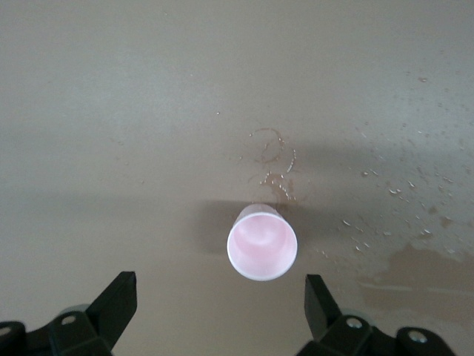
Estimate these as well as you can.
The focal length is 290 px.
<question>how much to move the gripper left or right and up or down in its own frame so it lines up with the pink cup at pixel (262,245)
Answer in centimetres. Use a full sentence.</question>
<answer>To line the gripper up with the pink cup at pixel (262,245) in its own frame, it should move 4.1 cm to the right and 4.2 cm down.</answer>
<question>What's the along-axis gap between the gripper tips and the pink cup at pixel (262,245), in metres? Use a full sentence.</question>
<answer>Along where the gripper points, the separation between its tips and the pink cup at pixel (262,245) is 0.217 m.</answer>
